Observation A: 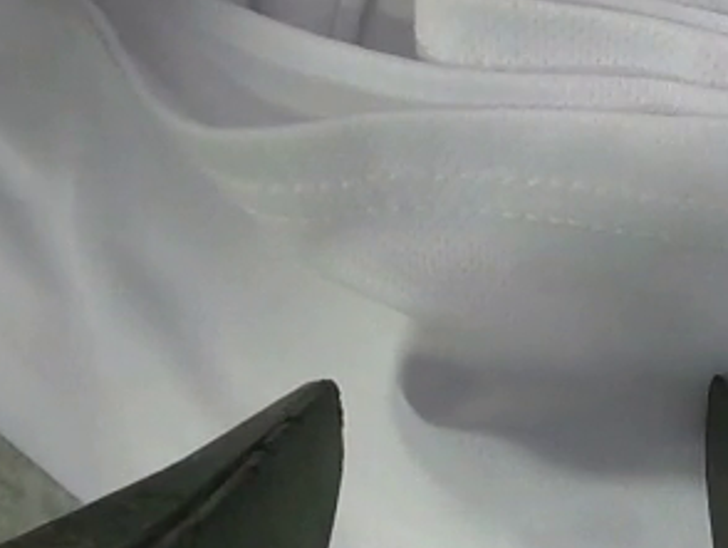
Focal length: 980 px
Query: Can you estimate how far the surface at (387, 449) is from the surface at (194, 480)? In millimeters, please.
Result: ~74 mm
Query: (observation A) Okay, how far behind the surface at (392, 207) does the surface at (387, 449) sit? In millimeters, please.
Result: ~29 mm
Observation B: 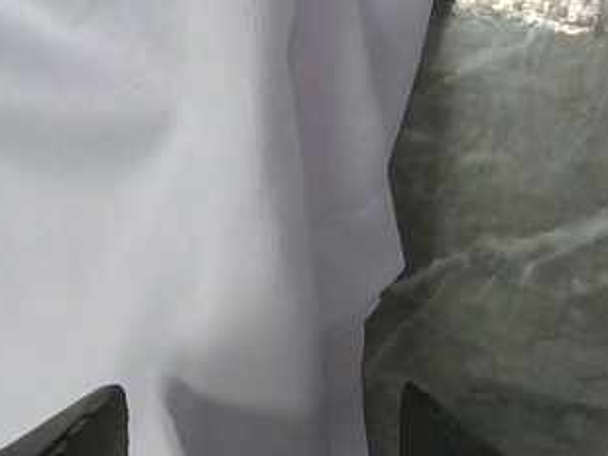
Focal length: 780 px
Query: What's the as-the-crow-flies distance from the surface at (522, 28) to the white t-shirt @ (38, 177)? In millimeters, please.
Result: ~100 mm
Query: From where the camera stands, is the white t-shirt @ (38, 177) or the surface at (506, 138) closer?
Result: The surface at (506, 138)
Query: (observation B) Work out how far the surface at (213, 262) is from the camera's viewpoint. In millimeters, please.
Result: ~135 mm
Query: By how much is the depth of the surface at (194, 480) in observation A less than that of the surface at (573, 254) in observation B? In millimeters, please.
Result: 31 mm
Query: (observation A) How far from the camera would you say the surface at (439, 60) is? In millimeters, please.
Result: ~137 mm
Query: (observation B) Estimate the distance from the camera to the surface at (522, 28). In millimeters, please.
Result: ~138 mm
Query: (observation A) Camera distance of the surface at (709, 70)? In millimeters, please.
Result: ~118 mm
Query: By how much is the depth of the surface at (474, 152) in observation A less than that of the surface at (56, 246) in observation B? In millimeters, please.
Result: 30 mm
